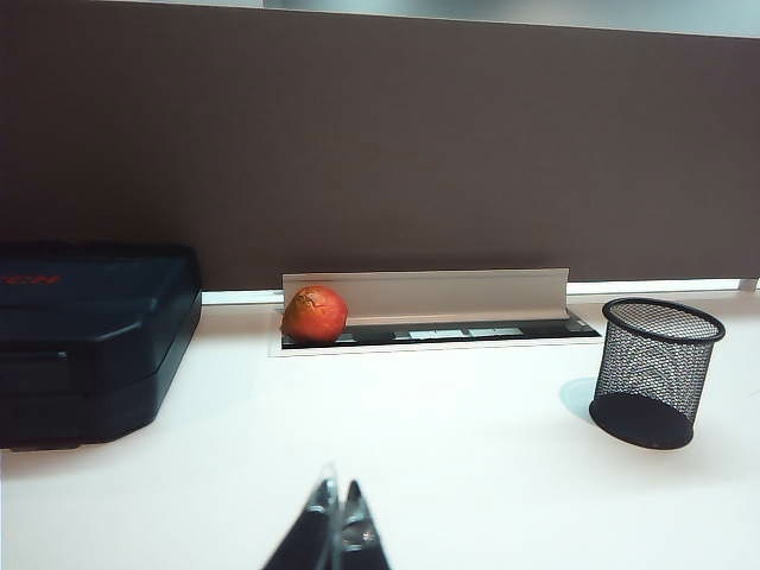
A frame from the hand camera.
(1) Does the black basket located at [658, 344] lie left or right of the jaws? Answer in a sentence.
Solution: In this image, the black basket located at [658, 344] sits on the gripper's right.
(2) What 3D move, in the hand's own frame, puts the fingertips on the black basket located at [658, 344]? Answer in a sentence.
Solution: Measured from the fingertips in the gripper frame, the black basket located at [658, 344] lies 0.209 m to the right, 0.158 m down and 0.275 m forward.
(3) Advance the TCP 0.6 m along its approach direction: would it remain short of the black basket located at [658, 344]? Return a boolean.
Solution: False
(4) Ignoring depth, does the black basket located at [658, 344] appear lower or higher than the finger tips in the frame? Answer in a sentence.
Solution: In the frame, the black basket located at [658, 344] appears higher than the finger tips.
